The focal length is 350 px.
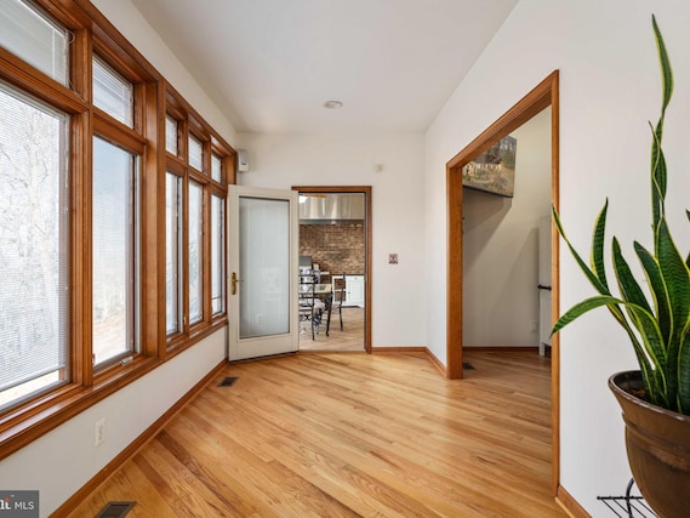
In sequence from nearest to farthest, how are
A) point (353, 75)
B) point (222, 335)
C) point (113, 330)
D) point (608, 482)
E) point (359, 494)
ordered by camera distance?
point (608, 482), point (359, 494), point (113, 330), point (353, 75), point (222, 335)

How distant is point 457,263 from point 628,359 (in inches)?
86.5

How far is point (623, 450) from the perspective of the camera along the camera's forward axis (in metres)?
1.32

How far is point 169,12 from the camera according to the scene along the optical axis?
2181mm

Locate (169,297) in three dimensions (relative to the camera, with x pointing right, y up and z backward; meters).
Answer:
(-1.41, -0.31, -2.83)

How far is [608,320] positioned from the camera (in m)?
1.40

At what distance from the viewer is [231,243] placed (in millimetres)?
3966

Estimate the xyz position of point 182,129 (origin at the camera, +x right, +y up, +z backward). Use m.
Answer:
(-1.39, 1.11, -3.01)

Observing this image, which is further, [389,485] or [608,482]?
[389,485]

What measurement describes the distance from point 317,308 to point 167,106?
11.6ft

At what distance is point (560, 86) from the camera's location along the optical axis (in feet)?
5.66

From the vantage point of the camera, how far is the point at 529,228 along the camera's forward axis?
4.45 metres

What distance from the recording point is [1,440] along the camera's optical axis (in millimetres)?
1279

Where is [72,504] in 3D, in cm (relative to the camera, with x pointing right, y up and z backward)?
(-126, -113, -162)

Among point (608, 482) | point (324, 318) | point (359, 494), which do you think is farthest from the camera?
point (324, 318)

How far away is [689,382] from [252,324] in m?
3.95

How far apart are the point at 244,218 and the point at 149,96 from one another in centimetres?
186

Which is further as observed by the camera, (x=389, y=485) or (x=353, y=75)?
(x=353, y=75)

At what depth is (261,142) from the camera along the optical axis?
172 inches

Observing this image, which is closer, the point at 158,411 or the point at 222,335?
the point at 158,411

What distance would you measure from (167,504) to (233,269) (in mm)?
2594

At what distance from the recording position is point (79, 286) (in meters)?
1.77

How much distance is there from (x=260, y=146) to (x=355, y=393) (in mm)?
3091
